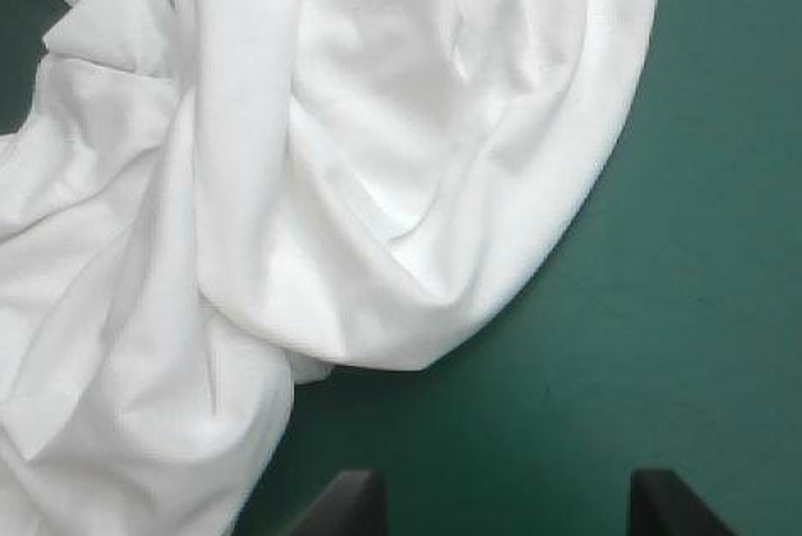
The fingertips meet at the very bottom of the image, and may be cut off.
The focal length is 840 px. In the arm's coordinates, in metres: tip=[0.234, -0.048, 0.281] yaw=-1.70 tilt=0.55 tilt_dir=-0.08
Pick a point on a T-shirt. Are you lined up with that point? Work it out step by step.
T-shirt: at (259, 198)
Where the gripper would land: (528, 489)
Gap right in the image ≈ -0.090 m
Gap up in the image ≈ 0.103 m
Image right, in the arm's axes = (cos(yaw), sin(yaw)) = (cos(-1.70), sin(-1.70)) = (-0.129, -0.992)
Image up, in the arm's axes = (-sin(yaw), cos(yaw)) = (0.992, -0.129)
Move = gap right × image right + gap up × image up = -0.090 × (-0.129, -0.992) + 0.103 × (0.992, -0.129) = (0.114, 0.076) m
Target = tip + move = (0.234, -0.048) + (0.114, 0.076) = (0.348, 0.028) m
Distance to move = √(0.114² + 0.076²) = 0.137 m
Lined up (within 0.02 m)? 0.137 ≥ 0.02, so no
